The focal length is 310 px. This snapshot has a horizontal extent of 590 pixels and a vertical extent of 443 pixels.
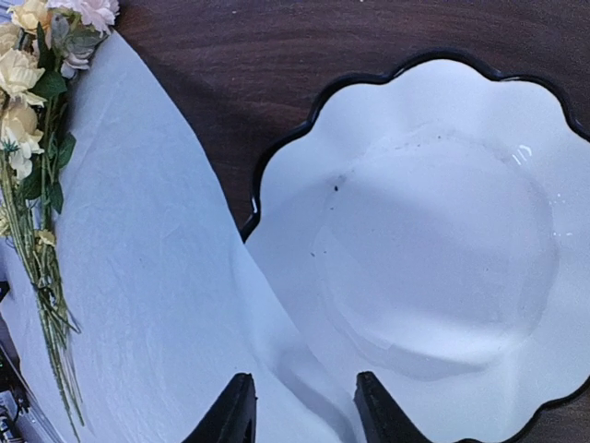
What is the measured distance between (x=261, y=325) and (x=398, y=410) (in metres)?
0.100

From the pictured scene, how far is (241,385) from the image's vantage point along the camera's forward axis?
0.271 ft

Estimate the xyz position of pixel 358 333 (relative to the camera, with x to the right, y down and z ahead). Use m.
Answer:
(0.026, 0.051, 0.132)

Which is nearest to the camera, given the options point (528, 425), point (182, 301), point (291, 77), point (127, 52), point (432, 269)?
point (528, 425)

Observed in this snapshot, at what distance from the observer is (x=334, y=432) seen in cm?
14.0

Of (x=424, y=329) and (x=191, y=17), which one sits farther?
(x=191, y=17)

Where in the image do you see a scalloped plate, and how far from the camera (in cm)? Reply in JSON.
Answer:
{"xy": [433, 240], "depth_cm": 11.9}

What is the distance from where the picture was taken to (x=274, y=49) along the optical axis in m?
0.155

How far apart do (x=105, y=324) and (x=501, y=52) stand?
1.057 ft

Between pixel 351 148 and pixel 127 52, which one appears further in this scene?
pixel 127 52

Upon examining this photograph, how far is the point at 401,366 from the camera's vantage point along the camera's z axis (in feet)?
0.402

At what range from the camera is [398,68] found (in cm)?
9.0

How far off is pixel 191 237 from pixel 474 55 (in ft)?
0.583

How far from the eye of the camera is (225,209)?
16.4cm

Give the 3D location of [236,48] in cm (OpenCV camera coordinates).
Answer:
(-3.8, -10.2, 16.5)

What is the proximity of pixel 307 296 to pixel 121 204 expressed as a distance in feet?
0.503

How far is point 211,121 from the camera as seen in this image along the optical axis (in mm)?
170

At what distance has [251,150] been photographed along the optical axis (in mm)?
160
